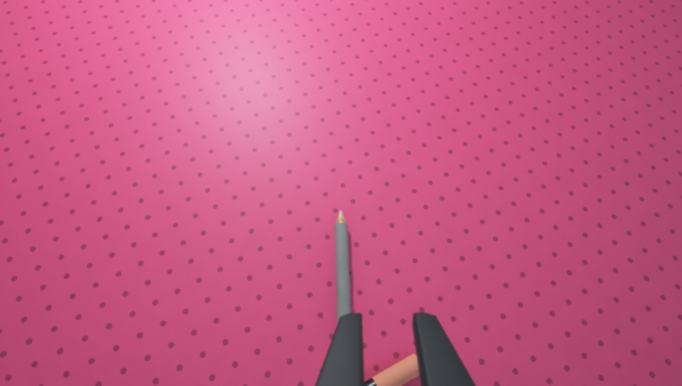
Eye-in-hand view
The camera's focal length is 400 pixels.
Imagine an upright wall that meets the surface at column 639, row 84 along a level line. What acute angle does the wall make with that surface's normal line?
0 degrees
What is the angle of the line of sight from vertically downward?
26 degrees
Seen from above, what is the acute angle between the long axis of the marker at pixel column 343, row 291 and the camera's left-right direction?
88 degrees
